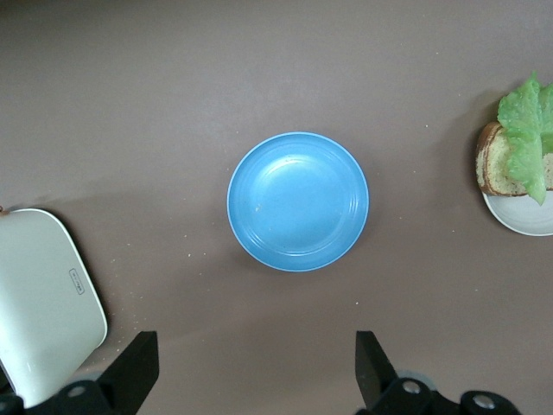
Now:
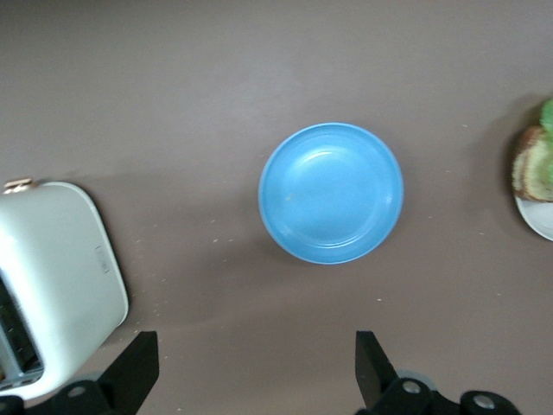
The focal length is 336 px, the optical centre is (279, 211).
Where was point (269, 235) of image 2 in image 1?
[242, 246]
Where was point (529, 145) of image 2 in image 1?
[488, 142]
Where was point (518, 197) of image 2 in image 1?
[484, 193]
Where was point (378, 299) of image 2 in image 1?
[356, 302]
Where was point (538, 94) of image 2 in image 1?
[495, 90]
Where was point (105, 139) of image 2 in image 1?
[73, 163]
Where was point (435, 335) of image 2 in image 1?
[415, 335]
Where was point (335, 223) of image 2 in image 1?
[306, 230]
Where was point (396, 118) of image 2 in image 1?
[357, 123]
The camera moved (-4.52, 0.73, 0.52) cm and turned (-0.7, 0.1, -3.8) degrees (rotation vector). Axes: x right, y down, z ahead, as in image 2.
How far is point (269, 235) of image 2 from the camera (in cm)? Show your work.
Match in image 1: (242, 246)
Lens distortion: small
Corrected for the turn = (242, 246) rotated by (0.7, -0.1, 3.8) degrees = (239, 239)
Shift in x = 239 - 269 = -30 px
Pixels from centre = 239 - 279 = -40 px
Depth = (focal length * move right - pixels from centre * move ahead) / shift = (336 * (-4.52) - (-40) * 0.52) / (-30) = (-1518.72 - (-20.8)) / (-30) = -1497.92 / (-30) = 49.9 cm
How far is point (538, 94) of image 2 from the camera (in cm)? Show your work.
Match in image 1: (495, 90)
Lens distortion: small
Corrected for the turn = (495, 90) rotated by (0.7, -0.1, 3.8) degrees = (503, 100)
Shift in x = 503 - 538 = -35 px
Pixels from centre = 503 - 279 = 224 px
Depth = (focal length * move right - pixels from centre * move ahead) / shift = (336 * (-4.52) - 224 * 0.52) / (-35) = (-1518.72 - 116.48) / (-35) = -1635.2 / (-35) = 46.7 cm
